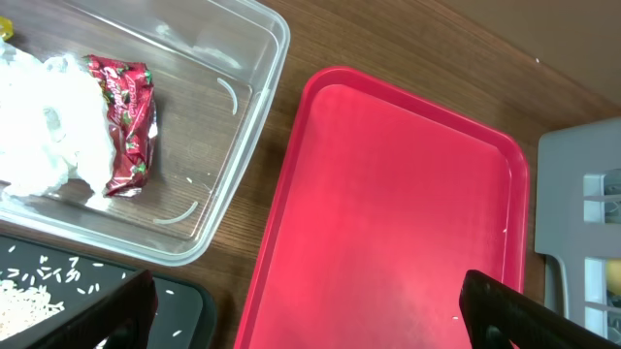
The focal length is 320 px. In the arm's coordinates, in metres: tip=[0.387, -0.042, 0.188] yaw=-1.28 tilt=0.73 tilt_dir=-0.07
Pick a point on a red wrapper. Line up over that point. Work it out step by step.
Red wrapper: pixel (123, 78)
Going straight down, the gripper lands at: (242, 257)
Gap right in the picture ≈ -0.106 m
Gap up in the picture ≈ 0.142 m
Picture right, in the arm's axes = (cos(yaw), sin(yaw)) = (cos(-1.28), sin(-1.28)) = (0.287, -0.958)
Picture up, in the arm's axes = (-sin(yaw), cos(yaw)) = (0.958, 0.287)
Move = gap right × picture right + gap up × picture up = -0.106 × (0.287, -0.958) + 0.142 × (0.958, 0.287) = (0.106, 0.142) m
Goal = tip + move = (0.387, -0.042) + (0.106, 0.142) = (0.493, 0.100) m
Distance to move = √(0.106² + 0.142²) = 0.177 m
Lined up to begin with (within 0.02 m)? 0.177 ≥ 0.02, so no
